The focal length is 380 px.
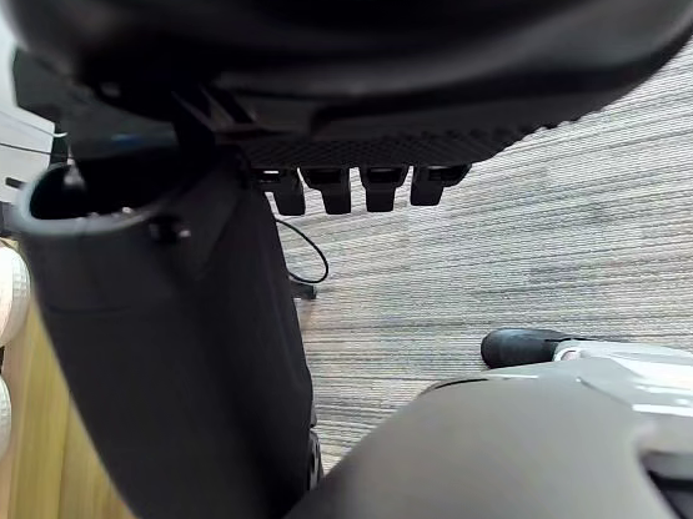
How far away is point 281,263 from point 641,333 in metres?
0.57

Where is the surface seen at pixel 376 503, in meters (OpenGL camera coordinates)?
(0.005, -0.040, -0.062)

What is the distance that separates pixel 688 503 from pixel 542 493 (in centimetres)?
2.9

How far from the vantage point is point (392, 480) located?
6.6 cm

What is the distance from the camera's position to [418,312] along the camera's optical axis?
61.7cm

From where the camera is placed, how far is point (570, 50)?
0.147 feet

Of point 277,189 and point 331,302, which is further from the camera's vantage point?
point 331,302

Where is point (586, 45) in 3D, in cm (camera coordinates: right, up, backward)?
(2.8, 2.5, -4.4)

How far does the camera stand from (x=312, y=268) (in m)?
0.72

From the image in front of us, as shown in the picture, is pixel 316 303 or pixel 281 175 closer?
pixel 281 175

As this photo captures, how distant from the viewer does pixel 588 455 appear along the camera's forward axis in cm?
7.2

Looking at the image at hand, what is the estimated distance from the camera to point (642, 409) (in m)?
0.09

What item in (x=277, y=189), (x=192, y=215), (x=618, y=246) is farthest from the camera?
(x=618, y=246)

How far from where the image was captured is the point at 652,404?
0.09 meters

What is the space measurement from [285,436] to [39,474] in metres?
0.39

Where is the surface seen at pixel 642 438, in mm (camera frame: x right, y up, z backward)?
(59, -36, -75)

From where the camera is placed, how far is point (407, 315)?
624mm

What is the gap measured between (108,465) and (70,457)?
401 mm

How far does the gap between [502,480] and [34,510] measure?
419mm

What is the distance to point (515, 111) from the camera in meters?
0.05

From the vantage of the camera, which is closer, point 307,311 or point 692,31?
point 692,31

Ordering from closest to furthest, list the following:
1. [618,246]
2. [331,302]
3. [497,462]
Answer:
1. [497,462]
2. [618,246]
3. [331,302]

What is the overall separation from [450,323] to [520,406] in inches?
20.55
